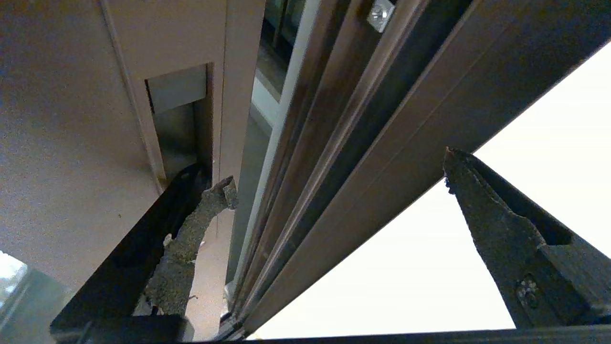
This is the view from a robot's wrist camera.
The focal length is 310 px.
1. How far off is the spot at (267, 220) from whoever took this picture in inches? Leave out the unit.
15.1
